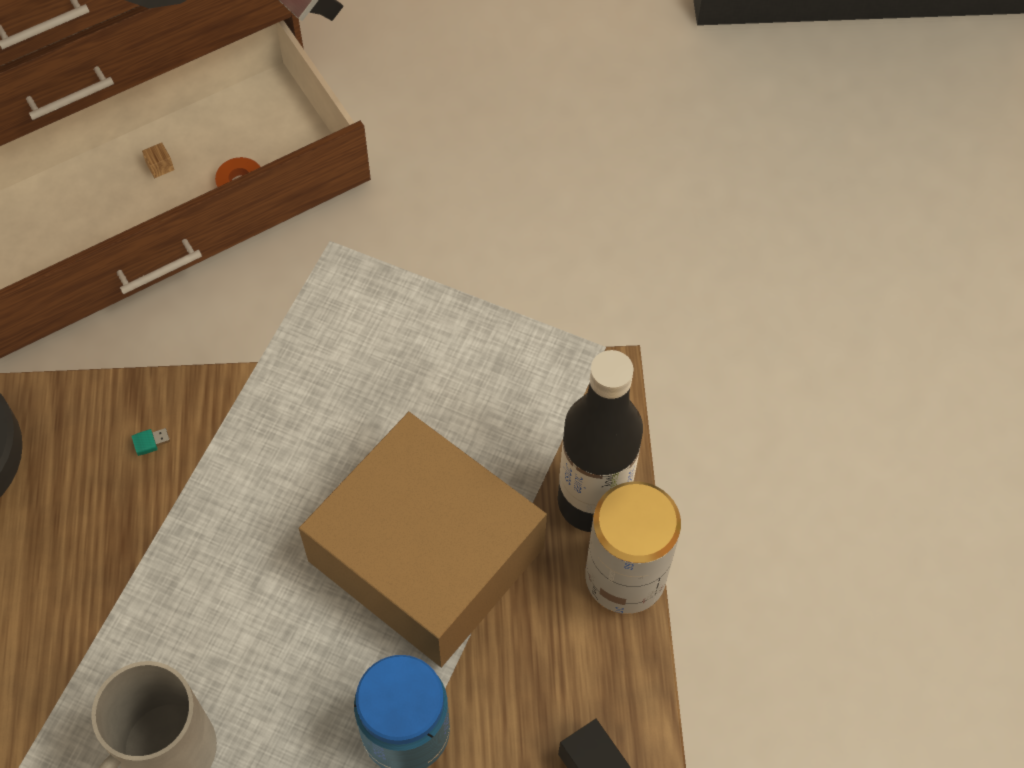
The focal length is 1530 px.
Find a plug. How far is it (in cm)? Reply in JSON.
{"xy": [149, 440], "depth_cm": 130.0}
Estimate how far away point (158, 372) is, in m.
1.34
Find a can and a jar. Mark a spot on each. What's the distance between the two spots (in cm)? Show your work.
Can: pixel (632, 546), depth ≈ 113.8 cm
Jar: pixel (402, 713), depth ≈ 110.4 cm
Offset in the image plane ≈ 20.5 cm
Depth offset = 113.8 - 110.4 = 3.4 cm
Total distance = sqrt(offset in the image plane^2 + depth offset^2) = sqrt(20.5^2 + 3.4^2) = 20.8 cm
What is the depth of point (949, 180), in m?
2.34
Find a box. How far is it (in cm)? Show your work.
Position in the image: (424, 537)
Edge pixels: (349, 474), (501, 596)
Size in pixels = sqrt((501 - 349)^2 + (596 - 474)^2) = 195 px
Physical size ≈ 15.5 cm
Distance = focal length * physical size / size in pixels = 1530 * 15.5 / 195 = 121.6 cm
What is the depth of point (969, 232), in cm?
229.2
